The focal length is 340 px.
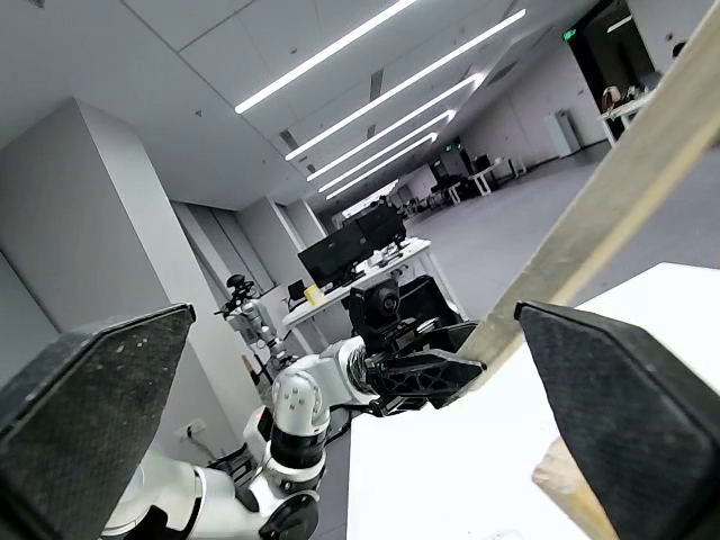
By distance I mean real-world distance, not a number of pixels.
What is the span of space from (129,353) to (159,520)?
0.266m

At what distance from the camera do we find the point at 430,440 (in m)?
0.562

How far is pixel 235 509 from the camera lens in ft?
1.035

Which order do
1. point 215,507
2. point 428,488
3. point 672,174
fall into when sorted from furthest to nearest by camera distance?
point 428,488 → point 215,507 → point 672,174

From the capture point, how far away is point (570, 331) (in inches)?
2.93

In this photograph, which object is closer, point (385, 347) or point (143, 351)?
point (143, 351)

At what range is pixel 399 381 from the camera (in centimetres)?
29.1

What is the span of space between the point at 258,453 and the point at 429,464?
10.75 inches

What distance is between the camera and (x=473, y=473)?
458 mm

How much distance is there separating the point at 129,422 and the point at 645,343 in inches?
4.06

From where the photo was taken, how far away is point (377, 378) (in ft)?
1.006

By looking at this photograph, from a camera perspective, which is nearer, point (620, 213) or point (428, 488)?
point (620, 213)

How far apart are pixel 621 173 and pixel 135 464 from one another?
0.649 ft

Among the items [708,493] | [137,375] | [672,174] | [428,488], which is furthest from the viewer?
[428,488]

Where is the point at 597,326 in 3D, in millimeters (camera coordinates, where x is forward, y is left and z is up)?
(69, -48, -7)

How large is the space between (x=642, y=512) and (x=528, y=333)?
43mm

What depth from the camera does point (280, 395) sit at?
1.114ft

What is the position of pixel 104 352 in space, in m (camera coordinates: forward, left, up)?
(0.065, 0.048, -0.012)

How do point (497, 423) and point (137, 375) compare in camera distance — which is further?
point (497, 423)

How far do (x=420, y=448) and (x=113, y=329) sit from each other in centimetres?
57.0

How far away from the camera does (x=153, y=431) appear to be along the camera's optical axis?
80 millimetres

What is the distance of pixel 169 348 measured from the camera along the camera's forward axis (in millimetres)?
85

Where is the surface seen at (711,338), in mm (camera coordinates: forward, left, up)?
(441, -464, -62)
